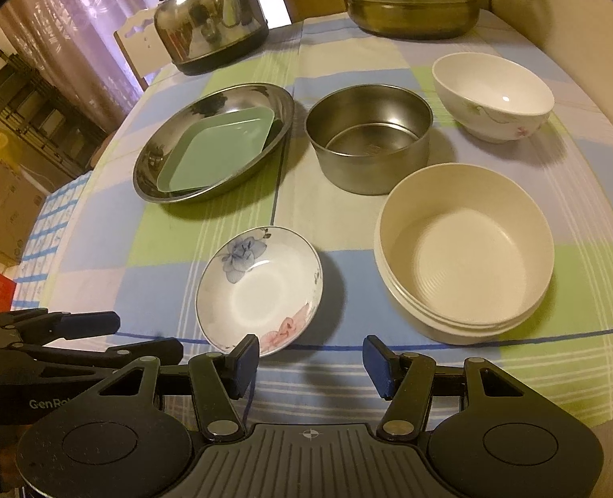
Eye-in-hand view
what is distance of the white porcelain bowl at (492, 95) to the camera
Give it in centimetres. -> 23.7 centimetres
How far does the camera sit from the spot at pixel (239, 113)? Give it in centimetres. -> 35.8 centimetres
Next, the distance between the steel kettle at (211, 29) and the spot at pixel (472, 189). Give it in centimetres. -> 53.8 centimetres
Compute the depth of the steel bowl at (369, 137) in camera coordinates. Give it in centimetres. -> 28.1 centimetres
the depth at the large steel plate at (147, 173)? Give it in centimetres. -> 32.4 centimetres
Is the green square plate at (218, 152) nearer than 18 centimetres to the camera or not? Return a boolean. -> false
